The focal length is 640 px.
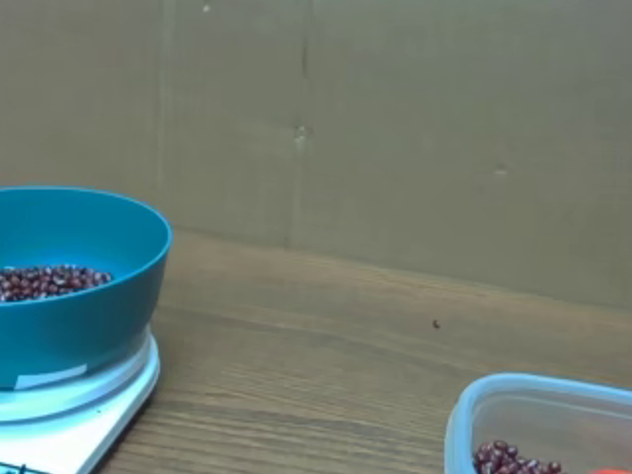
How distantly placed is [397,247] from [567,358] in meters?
0.194

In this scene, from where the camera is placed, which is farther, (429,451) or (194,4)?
(194,4)

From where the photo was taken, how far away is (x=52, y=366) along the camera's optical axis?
331 mm

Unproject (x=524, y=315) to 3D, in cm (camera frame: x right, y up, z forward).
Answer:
(18.5, -6.9, 55.9)

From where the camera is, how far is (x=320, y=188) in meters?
0.625

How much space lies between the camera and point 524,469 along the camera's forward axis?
12.84 inches

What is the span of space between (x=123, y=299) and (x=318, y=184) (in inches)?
12.35

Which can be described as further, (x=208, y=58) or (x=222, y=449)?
(x=208, y=58)

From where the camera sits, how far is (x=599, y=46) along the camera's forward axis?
525mm

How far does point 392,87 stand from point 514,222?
16.6 cm

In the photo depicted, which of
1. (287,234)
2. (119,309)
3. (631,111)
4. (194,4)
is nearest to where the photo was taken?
(119,309)

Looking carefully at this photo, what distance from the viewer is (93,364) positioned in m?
0.350

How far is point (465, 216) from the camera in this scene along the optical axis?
1.958 feet

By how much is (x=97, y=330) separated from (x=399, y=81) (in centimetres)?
35.6

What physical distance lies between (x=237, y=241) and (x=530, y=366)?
31.4cm

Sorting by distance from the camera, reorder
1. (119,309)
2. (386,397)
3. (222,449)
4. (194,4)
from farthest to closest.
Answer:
(194,4) → (386,397) → (222,449) → (119,309)

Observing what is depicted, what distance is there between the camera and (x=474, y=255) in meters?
0.606

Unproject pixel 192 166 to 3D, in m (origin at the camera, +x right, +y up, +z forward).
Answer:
(-0.122, 0.069, 0.652)

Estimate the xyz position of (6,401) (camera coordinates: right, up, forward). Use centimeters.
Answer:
(-16.0, -8.6, 33.3)

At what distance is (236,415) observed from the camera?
397 mm

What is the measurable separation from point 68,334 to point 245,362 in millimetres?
156

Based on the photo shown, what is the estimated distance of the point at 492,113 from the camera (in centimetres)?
56.2

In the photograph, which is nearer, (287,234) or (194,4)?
(194,4)
